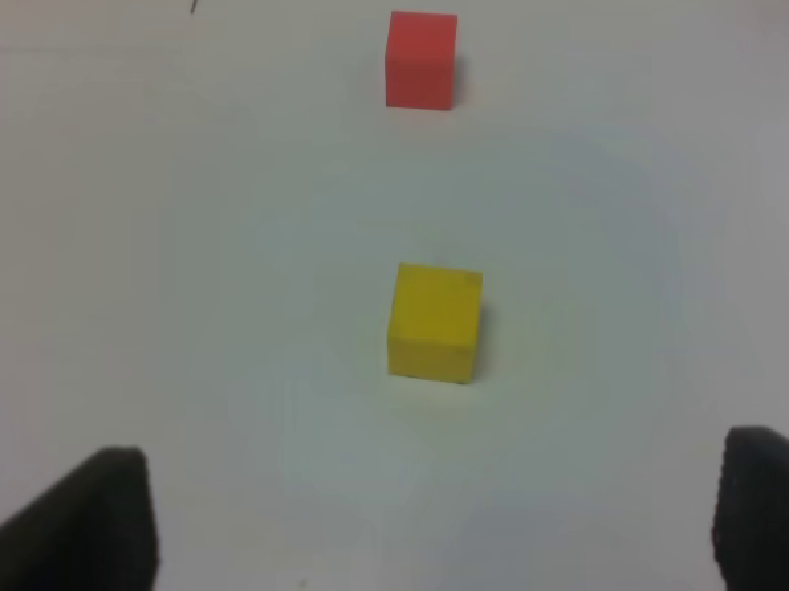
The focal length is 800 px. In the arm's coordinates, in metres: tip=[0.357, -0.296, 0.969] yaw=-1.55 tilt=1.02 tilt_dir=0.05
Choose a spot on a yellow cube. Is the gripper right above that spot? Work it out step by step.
Yellow cube: pixel (434, 325)
Spot straight below the gripper: below the picture
Gap right in the picture ≈ 0.004 m
Gap up in the picture ≈ 0.149 m
Picture right, in the arm's axes = (cos(yaw), sin(yaw)) = (cos(-1.55), sin(-1.55)) = (0.021, -1.000)
Picture up, in the arm's axes = (-sin(yaw), cos(yaw)) = (1.000, 0.021)
Move = gap right × picture right + gap up × picture up = 0.004 × (0.021, -1.000) + 0.149 × (1.000, 0.021) = (0.149, -0.001) m
Goal = tip + move = (0.357, -0.296) + (0.149, -0.001) = (0.506, -0.297) m
Distance to move = √(0.149² + (-0.001)²) = 0.149 m
Lined up (within 0.02 m)? 0.149 ≥ 0.02, so no
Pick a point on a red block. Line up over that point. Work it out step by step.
Red block: pixel (422, 40)
Spot straight below the gripper: below the picture
Gap right in the picture ≈ 0.004 m
Gap up in the picture ≈ 0.346 m
Picture right, in the arm's axes = (cos(yaw), sin(yaw)) = (cos(-1.55), sin(-1.55)) = (0.021, -1.000)
Picture up, in the arm's axes = (-sin(yaw), cos(yaw)) = (1.000, 0.021)
Move = gap right × picture right + gap up × picture up = 0.004 × (0.021, -1.000) + 0.346 × (1.000, 0.021) = (0.346, 0.003) m
Goal = tip + move = (0.357, -0.296) + (0.346, 0.003) = (0.703, -0.293) m
Distance to move = √(0.346² + 0.003²) = 0.346 m
Lined up already (within 0.02 m)? 0.346 ≥ 0.02, so no
